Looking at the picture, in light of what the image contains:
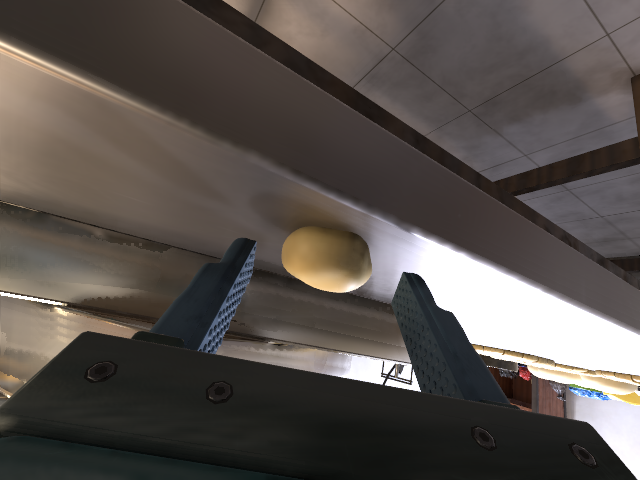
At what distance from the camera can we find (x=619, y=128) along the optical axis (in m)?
1.097

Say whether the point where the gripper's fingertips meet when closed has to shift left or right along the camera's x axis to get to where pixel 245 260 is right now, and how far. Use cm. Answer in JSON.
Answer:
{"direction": "left", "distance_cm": 3.4}

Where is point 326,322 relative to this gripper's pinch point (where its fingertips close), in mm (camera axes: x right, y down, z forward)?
(3, 70, 164)

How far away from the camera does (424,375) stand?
0.353 feet

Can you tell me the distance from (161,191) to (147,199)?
0.022 m

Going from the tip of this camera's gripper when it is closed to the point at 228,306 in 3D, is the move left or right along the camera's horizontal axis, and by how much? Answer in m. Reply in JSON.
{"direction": "left", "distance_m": 0.036}

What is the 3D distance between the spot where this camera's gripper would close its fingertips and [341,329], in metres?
0.188

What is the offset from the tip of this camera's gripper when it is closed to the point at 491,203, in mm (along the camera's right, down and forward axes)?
(86, -36, 6)

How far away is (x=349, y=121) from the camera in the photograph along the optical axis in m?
0.115

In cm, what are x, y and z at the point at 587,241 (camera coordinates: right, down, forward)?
(179.1, 1.0, 201.8)

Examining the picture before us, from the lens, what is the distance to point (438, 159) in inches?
11.03

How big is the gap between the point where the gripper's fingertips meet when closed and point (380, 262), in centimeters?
4.6

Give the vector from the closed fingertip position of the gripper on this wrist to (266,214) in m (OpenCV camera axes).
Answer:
(-0.028, -0.028, -0.013)

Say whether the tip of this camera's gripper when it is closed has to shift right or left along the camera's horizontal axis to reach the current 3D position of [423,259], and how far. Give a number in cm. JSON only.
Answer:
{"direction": "right", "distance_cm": 5.1}

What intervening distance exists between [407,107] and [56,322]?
1.260m

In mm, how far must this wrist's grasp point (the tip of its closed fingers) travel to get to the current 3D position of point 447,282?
95

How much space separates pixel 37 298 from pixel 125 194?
143mm

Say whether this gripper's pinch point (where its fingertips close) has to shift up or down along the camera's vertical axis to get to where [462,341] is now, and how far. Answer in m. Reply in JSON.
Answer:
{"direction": "down", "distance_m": 0.019}

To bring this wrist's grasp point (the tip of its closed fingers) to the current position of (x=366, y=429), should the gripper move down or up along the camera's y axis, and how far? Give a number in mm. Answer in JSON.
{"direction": "down", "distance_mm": 17}

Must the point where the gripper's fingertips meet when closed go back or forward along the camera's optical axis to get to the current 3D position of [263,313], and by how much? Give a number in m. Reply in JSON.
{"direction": "forward", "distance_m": 0.137}
